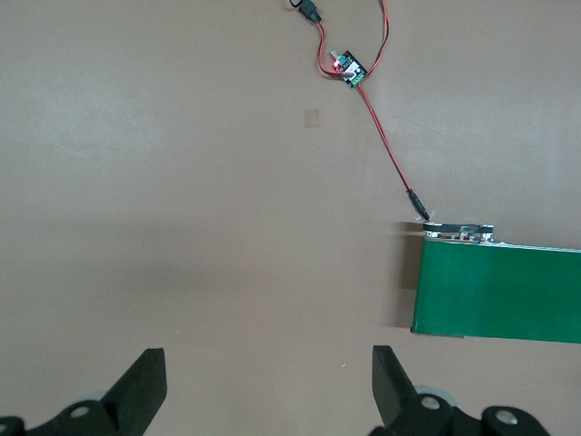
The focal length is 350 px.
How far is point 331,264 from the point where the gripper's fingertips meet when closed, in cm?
45.2

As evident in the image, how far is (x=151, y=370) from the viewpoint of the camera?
0.443 feet

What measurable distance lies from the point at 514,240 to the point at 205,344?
57.2 cm

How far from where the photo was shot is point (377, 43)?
21.86 inches

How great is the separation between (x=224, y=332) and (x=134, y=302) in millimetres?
168

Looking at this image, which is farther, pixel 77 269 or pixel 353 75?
pixel 77 269

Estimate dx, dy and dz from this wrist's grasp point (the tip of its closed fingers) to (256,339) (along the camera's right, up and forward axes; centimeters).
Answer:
(-5.6, -14.8, 46.5)

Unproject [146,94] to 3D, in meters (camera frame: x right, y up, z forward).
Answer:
(-0.239, 0.206, 0.569)

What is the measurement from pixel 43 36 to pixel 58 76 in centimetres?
6.3

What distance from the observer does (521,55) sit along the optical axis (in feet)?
1.829

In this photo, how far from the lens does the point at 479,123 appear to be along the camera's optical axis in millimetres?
573

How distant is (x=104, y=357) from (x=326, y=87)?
2.010 ft

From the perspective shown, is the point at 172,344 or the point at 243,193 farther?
the point at 172,344

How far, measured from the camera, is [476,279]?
21.29 inches

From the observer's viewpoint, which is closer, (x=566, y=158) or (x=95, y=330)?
(x=566, y=158)

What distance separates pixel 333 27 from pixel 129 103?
1.150 feet

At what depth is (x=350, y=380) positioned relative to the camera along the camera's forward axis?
64.0 centimetres

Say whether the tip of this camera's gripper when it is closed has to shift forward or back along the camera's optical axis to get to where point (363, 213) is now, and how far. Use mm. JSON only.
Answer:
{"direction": "forward", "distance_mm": 432}

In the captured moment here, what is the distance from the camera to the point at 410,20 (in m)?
0.550

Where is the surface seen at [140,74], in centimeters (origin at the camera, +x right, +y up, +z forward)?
(-24.7, 23.9, 56.4)

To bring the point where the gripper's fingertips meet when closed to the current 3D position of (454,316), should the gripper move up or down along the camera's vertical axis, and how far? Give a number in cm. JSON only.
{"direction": "down", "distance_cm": 8.6}

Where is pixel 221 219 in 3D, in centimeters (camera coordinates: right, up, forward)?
(-12.3, 0.4, 59.9)

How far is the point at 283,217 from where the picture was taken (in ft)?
1.961

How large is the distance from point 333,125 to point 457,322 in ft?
1.217

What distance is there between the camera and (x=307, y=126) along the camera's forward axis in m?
0.575
